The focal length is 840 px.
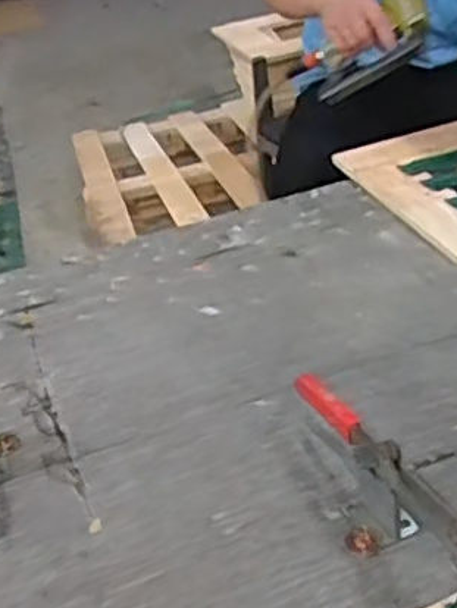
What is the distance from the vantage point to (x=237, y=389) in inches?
37.91

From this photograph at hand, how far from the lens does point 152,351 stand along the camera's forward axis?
3.464ft

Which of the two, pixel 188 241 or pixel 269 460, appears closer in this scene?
pixel 269 460

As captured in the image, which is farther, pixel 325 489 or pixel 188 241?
pixel 188 241

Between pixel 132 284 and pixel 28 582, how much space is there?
530 mm

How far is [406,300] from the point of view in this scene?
1065 mm

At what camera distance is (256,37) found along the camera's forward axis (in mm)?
2266

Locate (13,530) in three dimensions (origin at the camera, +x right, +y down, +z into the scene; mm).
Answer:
(-208, 221, 815)

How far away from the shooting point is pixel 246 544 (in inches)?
29.77

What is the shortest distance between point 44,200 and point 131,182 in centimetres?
34.8

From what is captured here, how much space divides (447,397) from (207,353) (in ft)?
0.97

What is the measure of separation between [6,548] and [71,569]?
7.4 centimetres

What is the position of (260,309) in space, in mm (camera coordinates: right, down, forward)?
(42, 7, 1089)

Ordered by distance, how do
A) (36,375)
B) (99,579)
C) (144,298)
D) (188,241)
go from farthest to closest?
(188,241)
(144,298)
(36,375)
(99,579)

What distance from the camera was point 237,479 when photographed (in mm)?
841

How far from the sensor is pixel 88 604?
72.6cm

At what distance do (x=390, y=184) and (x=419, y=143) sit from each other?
18.6 centimetres

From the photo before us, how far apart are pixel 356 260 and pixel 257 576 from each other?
56.2 cm

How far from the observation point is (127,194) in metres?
2.55

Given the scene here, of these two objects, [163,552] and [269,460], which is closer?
[163,552]

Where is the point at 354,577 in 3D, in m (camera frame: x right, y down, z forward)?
(0.110, 0.238, 0.712)

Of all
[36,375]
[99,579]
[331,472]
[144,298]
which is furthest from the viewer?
[144,298]

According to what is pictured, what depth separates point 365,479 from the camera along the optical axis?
0.75 metres
